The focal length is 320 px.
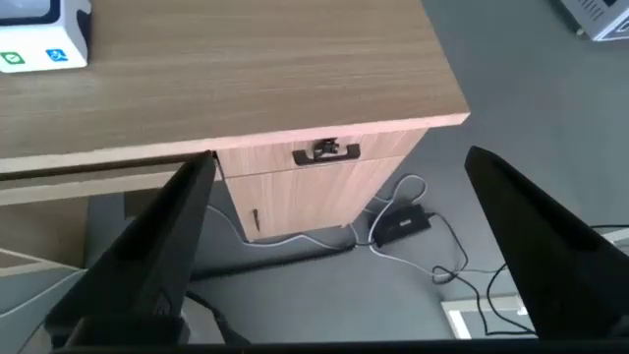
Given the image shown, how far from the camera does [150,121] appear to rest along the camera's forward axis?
37.4 centimetres

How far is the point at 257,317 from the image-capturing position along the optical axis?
3.244 ft

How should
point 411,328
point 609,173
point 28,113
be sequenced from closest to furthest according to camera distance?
point 28,113
point 411,328
point 609,173

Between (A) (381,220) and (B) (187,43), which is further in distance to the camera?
(A) (381,220)

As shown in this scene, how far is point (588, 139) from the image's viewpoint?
4.694ft

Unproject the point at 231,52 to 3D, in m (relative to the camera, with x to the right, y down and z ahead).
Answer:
(-0.109, -0.164, 0.429)

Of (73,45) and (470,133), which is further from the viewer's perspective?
(470,133)

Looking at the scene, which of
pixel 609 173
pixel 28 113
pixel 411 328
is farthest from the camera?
pixel 609 173

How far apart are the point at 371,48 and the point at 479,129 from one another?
112.9 cm

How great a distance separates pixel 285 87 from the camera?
0.417 meters

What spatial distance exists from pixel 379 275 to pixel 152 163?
87.5 cm

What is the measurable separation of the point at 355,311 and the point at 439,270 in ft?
1.127

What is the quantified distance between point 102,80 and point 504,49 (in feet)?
5.960

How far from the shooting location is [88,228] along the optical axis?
94.9cm

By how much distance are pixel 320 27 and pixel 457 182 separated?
102.6 centimetres

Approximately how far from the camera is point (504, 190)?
100 millimetres

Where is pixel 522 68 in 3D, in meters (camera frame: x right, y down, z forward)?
(1.042, -0.525, 1.568)

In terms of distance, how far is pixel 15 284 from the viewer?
0.884 m

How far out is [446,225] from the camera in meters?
1.212

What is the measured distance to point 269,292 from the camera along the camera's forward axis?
102.3 cm

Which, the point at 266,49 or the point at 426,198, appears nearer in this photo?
the point at 266,49

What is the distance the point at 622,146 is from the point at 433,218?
101.8cm

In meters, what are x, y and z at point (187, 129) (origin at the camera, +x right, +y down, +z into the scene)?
(-0.148, -0.053, 0.377)
